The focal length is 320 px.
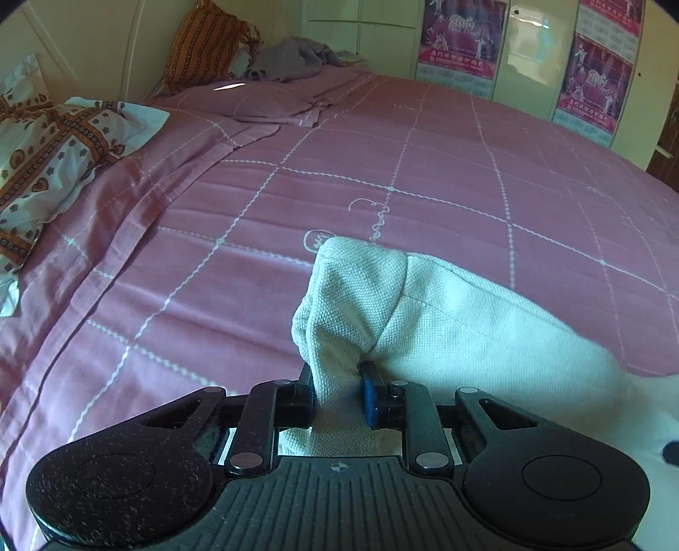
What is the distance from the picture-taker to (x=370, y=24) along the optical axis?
116.5cm

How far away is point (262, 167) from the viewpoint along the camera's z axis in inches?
16.03

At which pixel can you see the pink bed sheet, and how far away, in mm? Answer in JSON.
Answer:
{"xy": [424, 178], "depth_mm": 400}

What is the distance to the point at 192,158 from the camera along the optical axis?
0.405 metres

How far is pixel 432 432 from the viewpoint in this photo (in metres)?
0.072

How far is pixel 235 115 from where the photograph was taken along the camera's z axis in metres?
0.500

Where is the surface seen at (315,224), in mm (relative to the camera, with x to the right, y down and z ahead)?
(-25, -75, 340)

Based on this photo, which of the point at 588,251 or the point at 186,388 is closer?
the point at 186,388

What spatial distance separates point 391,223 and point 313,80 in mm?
670

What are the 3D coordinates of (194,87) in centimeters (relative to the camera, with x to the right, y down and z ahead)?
(-33.1, -46.9, 55.6)

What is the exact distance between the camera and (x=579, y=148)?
0.696 m

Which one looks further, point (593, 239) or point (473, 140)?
point (473, 140)

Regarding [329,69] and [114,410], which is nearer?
[114,410]

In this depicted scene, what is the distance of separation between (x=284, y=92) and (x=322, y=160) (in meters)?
0.324

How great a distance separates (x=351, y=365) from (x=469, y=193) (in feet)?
1.119

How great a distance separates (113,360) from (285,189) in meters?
0.276

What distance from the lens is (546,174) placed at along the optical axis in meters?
0.476

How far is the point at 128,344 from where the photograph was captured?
230mm
